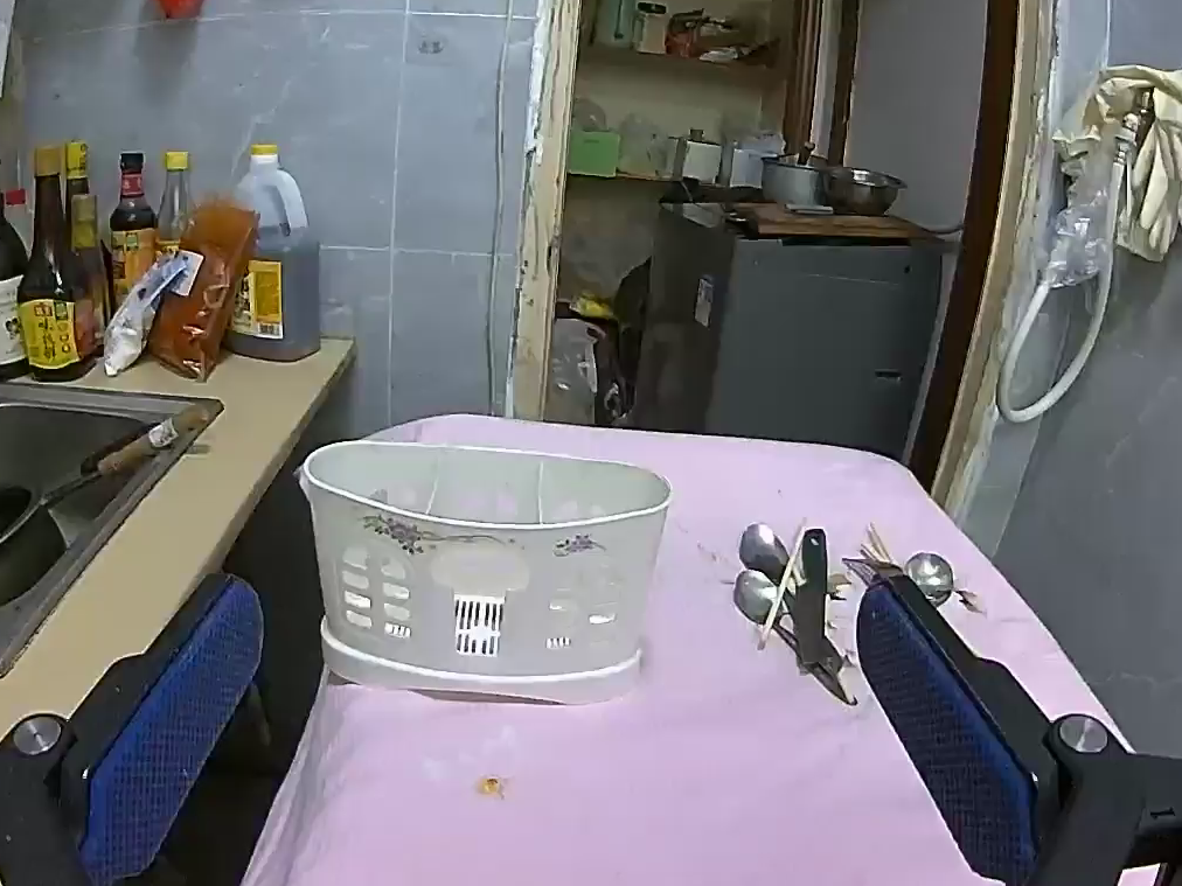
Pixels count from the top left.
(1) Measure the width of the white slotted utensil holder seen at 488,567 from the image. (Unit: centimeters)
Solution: 17.9 cm, roughly.
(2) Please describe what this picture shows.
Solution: The picture shows a kitchen in which a gripper with two padded jaws faces a cloth-covered table holding a plastic utensil holder and scattered cutlery, with a sink and bottles on a counter to the left and a doorway in the background.
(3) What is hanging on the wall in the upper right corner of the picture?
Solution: A pair of pale rubber gloves is hanging there beside a white hose.
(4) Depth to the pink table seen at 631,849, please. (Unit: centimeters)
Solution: I'd say 28.4 cm.
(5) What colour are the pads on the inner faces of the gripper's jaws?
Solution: The pads are blue.
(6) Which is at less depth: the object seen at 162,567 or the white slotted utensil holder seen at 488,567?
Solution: The white slotted utensil holder is in front.
